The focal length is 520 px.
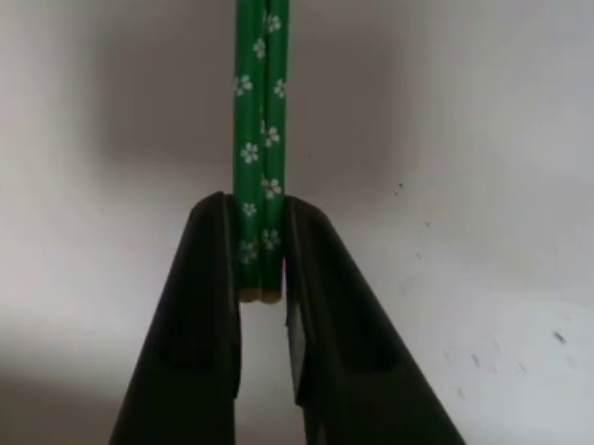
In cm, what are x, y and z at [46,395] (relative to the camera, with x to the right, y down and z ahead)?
(-9.6, 6.7, 19.0)

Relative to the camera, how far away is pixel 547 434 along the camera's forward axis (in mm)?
212

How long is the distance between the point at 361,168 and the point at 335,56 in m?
0.038

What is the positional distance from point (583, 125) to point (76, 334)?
18.9cm

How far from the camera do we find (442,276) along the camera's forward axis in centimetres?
19.4

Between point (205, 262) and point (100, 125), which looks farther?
point (100, 125)

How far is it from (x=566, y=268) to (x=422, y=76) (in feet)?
0.275

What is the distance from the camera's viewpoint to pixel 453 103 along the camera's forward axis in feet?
0.594

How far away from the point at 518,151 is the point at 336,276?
0.109m

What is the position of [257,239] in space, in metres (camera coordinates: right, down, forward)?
(-0.010, 0.004, 0.125)

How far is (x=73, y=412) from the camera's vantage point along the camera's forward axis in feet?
0.630

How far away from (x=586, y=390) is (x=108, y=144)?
0.194 metres

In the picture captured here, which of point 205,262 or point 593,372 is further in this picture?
point 593,372

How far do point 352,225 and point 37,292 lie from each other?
0.383 feet

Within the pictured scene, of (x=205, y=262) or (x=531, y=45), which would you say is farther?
(x=531, y=45)

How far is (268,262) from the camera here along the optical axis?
0.408ft

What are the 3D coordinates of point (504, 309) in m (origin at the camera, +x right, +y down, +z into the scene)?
(0.072, 0.031, 0.199)

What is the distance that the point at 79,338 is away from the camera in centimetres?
18.6

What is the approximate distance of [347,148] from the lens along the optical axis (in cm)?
18.1

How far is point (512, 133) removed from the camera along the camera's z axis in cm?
18.5

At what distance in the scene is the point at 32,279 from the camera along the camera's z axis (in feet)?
0.592
